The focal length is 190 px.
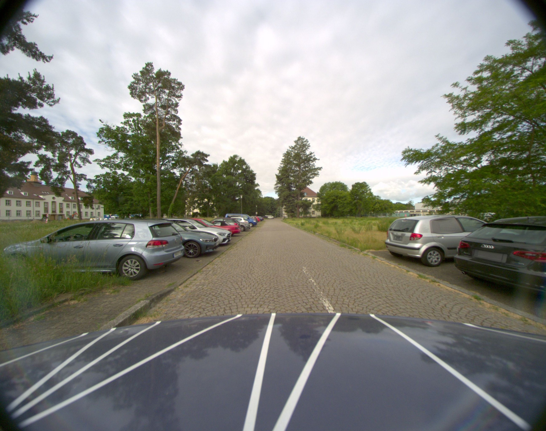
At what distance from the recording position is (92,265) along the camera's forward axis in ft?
13.4

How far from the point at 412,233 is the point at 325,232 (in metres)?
10.4

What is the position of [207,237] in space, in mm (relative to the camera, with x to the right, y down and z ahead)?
(-2758, 821, 7933)

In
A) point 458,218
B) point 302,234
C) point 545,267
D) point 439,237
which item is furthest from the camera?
point 302,234

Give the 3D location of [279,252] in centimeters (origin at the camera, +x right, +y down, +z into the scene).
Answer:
(26, 160, 876)

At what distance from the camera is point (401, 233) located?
268 inches

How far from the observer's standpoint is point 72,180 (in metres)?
43.7

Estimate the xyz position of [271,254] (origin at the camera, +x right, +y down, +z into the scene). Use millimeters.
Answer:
(-97, 1617, 8353)

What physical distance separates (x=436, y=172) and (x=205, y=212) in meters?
72.7

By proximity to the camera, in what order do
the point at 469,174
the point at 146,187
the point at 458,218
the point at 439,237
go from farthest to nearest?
the point at 146,187 > the point at 469,174 > the point at 458,218 > the point at 439,237

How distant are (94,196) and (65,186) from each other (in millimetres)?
5432

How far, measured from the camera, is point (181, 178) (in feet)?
167

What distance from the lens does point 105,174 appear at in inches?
2507

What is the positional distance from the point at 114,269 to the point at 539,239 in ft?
27.7

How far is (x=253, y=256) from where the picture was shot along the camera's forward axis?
799 centimetres

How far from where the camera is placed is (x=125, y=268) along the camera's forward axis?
452 cm

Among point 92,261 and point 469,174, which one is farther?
point 469,174

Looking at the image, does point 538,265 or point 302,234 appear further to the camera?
point 302,234

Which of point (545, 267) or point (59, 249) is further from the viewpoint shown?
point (59, 249)

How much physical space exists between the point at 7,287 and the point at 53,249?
159 centimetres

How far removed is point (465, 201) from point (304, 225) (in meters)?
17.5

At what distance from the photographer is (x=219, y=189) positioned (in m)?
76.9

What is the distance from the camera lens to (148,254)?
182 inches
